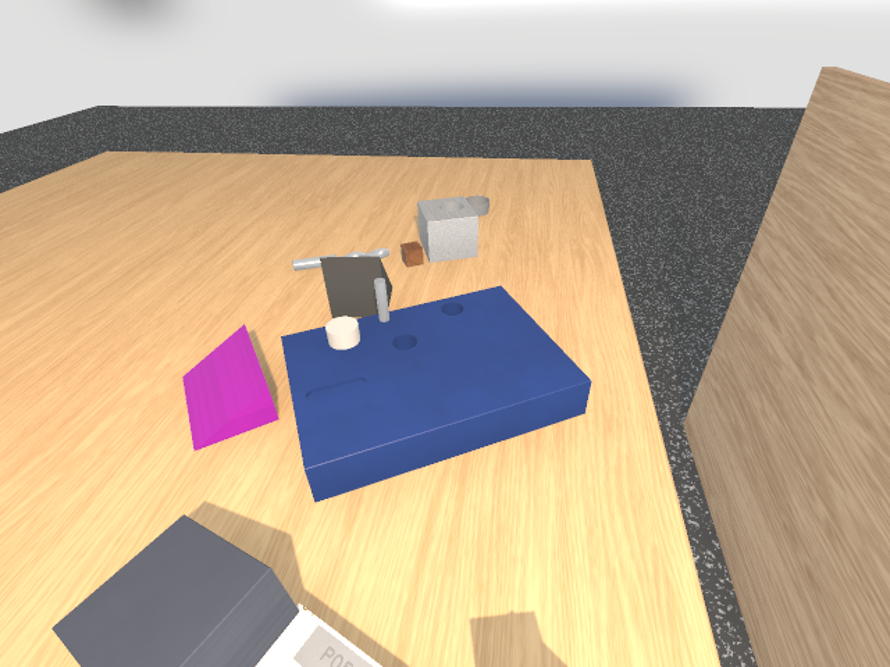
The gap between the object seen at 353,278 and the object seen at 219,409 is 3.2 inches.
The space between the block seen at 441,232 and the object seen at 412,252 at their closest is 0.3 inches.
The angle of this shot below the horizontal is 36 degrees.
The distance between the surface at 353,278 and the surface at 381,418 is 7.0 inches.
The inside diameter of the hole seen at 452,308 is 0.8 inches.
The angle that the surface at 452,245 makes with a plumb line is 0 degrees.
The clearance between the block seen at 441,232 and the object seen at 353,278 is 2.7 inches.
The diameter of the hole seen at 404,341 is 0.8 inches.
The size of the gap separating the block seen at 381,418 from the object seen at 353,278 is 1.6 inches.
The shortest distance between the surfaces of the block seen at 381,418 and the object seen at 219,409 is 0.6 inches.
